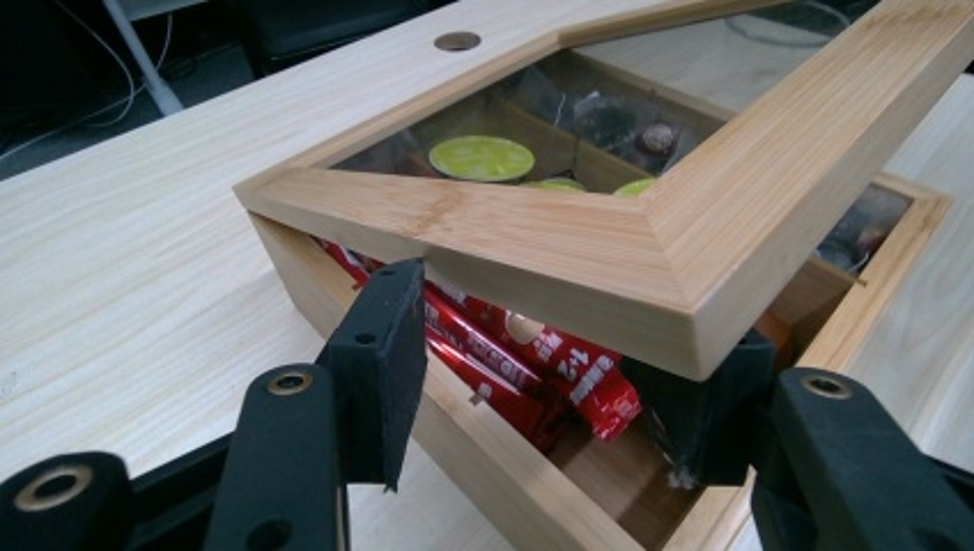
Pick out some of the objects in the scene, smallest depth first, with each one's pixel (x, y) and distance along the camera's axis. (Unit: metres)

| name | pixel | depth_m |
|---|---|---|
| wooden box | [671, 276] | 0.082 |
| red snack packet | [586, 373] | 0.164 |
| red snack packet | [522, 412] | 0.173 |
| red snack packet | [442, 317] | 0.191 |
| red snack packet | [348, 260] | 0.214 |

